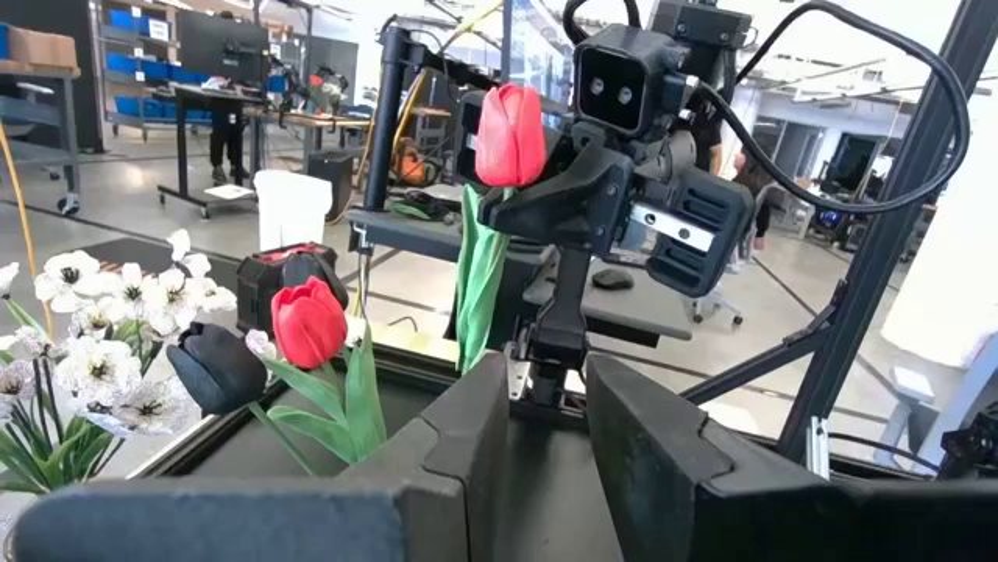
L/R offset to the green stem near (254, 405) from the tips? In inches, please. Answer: 5.4in to the left
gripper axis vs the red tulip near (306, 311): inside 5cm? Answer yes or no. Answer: No
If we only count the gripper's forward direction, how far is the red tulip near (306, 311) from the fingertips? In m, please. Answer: Approximately 0.131m
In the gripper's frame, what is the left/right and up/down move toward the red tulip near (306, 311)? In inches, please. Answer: 4.2in to the left, 1.6in down
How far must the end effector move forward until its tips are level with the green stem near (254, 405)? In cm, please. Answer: Approximately 12.3cm
